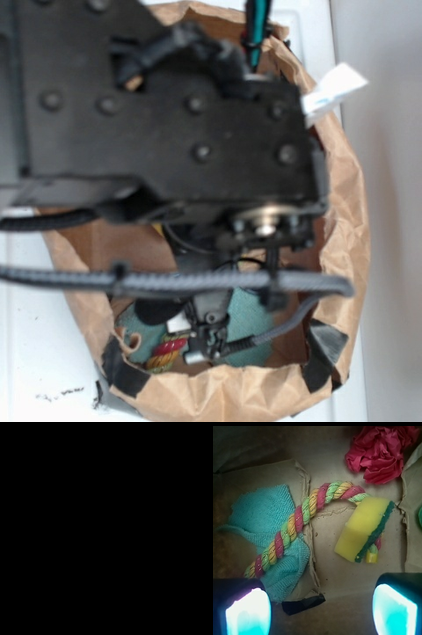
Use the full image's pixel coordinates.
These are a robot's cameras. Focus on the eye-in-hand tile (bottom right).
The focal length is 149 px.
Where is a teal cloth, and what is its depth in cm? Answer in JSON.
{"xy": [270, 540], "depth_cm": 15.9}
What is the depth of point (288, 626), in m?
0.159
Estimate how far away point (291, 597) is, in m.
0.163
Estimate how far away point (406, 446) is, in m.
0.121
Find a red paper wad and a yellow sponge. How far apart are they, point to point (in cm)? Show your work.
Red paper wad: at (378, 450), depth ≈ 12.1 cm
Yellow sponge: at (364, 529), depth ≈ 11.6 cm
Gap in the image plane ≈ 6.9 cm
Depth gap = 12.1 - 11.6 = 0.5 cm
Straight-line distance = √(gap in the image plane² + depth gap²) = √(6.9² + 0.5²) = 6.9 cm
